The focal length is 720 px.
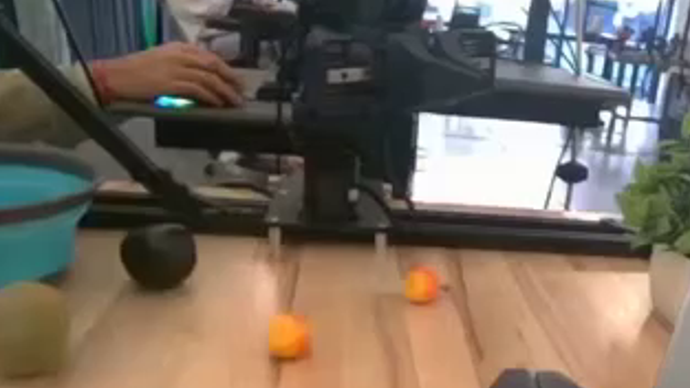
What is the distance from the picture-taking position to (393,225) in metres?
0.770

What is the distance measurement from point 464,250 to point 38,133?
46.4 centimetres

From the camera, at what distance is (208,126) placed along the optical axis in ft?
3.647

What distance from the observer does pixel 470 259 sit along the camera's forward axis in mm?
750

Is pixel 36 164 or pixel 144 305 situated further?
pixel 36 164

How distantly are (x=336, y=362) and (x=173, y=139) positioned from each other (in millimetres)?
685

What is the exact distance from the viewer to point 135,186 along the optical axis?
2.734ft

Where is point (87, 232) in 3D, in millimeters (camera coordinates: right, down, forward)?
(-248, 41, 759)

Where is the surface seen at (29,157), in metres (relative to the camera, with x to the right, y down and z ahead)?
(-0.263, -0.028, 0.675)

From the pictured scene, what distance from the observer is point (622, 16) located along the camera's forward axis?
14.025ft

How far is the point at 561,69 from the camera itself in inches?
55.63

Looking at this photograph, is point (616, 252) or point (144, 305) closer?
point (144, 305)

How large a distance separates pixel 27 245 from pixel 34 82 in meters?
0.207

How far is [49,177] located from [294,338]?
0.939 feet

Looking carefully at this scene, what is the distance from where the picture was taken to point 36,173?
0.670 metres

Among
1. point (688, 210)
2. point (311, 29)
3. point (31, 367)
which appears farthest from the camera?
point (311, 29)

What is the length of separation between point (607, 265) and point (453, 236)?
173 mm

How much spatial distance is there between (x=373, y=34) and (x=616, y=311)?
32.6cm

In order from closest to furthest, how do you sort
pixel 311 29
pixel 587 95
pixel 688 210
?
pixel 688 210 < pixel 311 29 < pixel 587 95

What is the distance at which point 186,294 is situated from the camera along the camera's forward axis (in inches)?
24.53

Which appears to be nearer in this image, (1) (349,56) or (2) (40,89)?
(1) (349,56)

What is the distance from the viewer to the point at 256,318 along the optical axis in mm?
579

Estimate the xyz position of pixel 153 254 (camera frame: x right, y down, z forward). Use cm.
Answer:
(-15.0, 5.1, 60.8)
